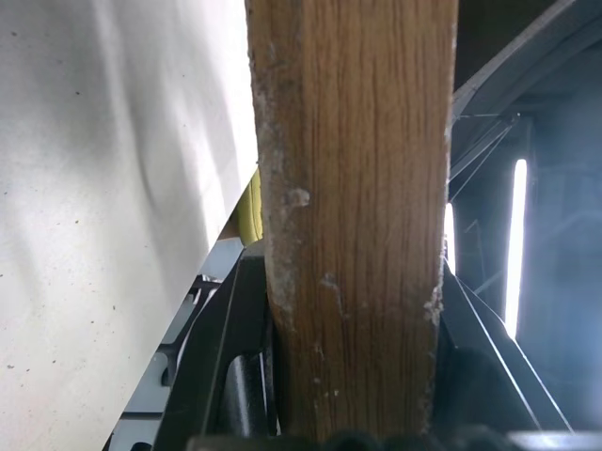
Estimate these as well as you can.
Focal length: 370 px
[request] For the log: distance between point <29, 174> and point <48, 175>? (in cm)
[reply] 0.9 cm
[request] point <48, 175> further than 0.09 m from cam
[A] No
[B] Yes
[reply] B
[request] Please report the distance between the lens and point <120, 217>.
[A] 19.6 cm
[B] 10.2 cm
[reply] A
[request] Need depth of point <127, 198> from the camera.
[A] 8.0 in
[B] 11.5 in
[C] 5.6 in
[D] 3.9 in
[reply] A
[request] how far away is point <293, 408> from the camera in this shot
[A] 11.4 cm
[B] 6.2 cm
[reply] B
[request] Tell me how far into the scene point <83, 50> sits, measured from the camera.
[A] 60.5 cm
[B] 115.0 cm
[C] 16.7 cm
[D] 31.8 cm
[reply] C
